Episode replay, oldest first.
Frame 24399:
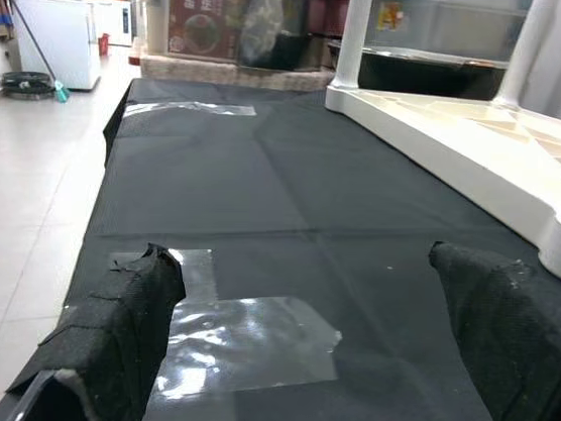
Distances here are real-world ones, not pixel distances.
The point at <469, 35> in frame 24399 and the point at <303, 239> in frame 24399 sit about 75.1 cm from each other.
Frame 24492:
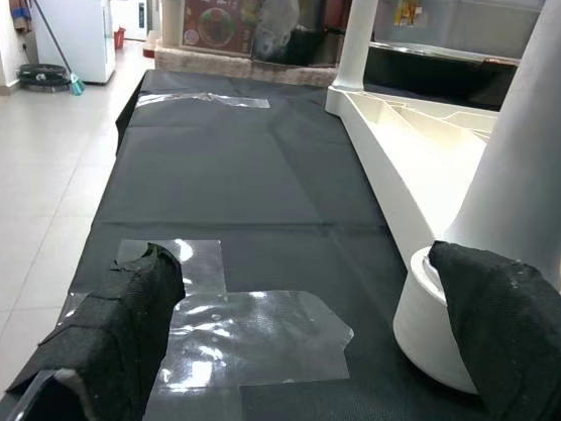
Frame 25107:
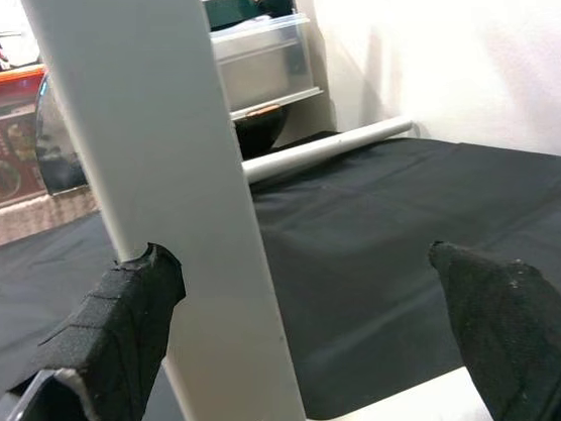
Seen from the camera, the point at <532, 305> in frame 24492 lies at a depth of 7.0 cm.
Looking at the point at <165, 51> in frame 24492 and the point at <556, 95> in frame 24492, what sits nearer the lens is the point at <556, 95> in frame 24492.
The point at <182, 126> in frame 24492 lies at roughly 44.0 cm from the camera.
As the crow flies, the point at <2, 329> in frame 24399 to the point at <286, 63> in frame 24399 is 101.1 cm.
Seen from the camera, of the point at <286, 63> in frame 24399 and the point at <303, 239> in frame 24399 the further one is the point at <286, 63> in frame 24399.
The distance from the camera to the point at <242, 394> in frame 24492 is 15.2 cm.
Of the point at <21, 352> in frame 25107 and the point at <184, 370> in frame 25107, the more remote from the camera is the point at <21, 352> in frame 25107.
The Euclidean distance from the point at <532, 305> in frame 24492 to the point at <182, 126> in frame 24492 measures 41.0 cm.
